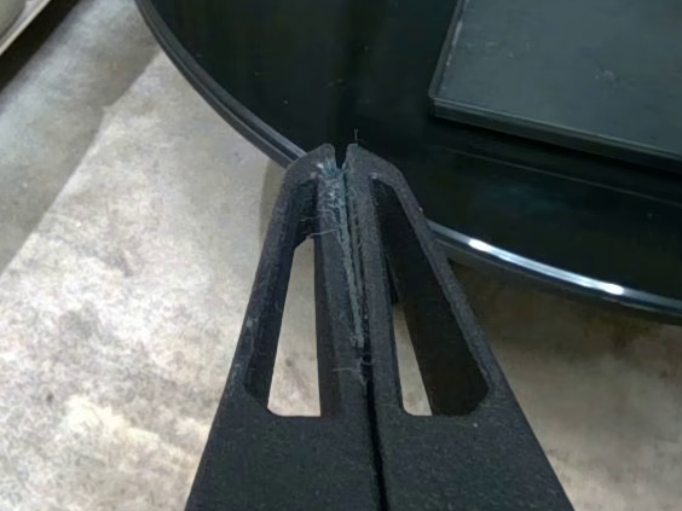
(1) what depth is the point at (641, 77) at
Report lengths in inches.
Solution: I'd say 20.9 inches.
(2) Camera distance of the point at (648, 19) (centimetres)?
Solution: Roughly 57.0 centimetres from the viewpoint.
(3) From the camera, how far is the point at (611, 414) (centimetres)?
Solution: The point at (611, 414) sits about 86.4 centimetres away.
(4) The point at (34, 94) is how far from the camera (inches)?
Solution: I'd estimate 43.8 inches.
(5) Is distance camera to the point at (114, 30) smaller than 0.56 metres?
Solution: nope
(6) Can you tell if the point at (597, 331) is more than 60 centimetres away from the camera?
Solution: yep
